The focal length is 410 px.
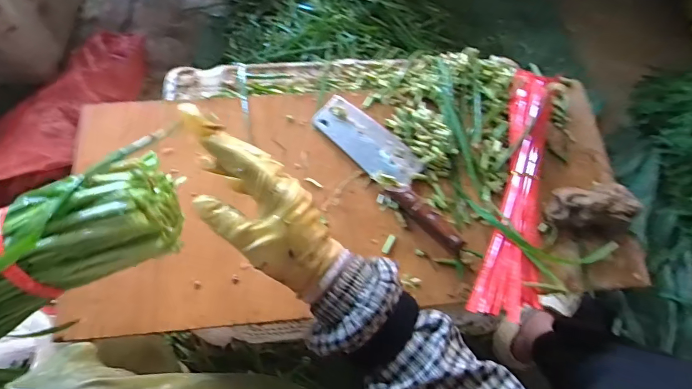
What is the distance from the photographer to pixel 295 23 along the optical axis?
1033 millimetres

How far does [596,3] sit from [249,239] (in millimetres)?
1423

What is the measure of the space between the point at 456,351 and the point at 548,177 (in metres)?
0.374

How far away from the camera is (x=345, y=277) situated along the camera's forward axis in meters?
0.311

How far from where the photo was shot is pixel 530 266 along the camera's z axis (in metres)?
0.525

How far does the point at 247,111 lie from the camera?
2.004 ft

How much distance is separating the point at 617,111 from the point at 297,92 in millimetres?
957

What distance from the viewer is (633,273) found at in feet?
1.767

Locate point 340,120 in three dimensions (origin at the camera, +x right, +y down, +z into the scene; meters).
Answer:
(-0.009, -0.109, 0.614)

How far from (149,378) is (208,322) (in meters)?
0.090

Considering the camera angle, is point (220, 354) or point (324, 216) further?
point (220, 354)

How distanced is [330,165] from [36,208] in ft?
1.214

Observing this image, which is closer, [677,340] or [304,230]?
[304,230]

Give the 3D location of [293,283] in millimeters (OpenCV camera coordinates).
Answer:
(-41, 69, 307)

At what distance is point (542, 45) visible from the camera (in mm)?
1206

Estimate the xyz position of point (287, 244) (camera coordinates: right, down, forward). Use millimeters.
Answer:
(-44, 38, 299)

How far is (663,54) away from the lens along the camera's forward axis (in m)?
1.141

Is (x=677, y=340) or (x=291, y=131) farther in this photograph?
(x=677, y=340)

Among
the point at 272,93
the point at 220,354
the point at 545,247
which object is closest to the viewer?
the point at 545,247

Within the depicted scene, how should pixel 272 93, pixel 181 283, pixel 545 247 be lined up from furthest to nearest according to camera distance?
pixel 272 93
pixel 545 247
pixel 181 283

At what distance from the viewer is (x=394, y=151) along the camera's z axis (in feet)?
1.964

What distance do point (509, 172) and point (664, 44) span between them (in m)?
0.896

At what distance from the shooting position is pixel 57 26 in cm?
103.0
